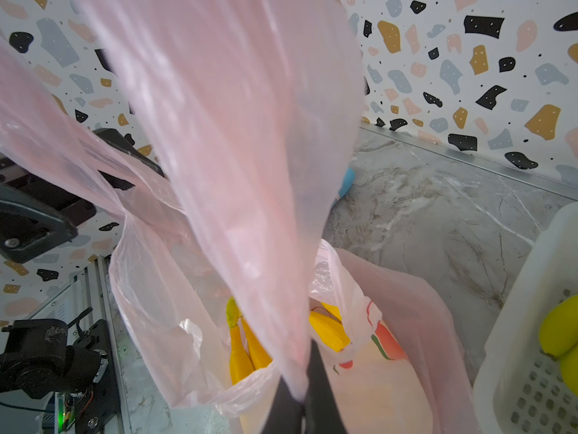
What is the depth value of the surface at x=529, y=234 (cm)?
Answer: 33.6 centimeters
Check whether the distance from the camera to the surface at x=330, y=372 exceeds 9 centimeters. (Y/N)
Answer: Y
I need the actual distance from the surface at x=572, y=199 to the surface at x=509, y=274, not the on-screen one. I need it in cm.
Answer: 16.8 centimeters
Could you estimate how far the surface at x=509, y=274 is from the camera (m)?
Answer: 0.318 meters
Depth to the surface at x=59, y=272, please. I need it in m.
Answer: 0.662 meters
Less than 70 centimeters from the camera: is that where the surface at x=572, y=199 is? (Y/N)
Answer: Y
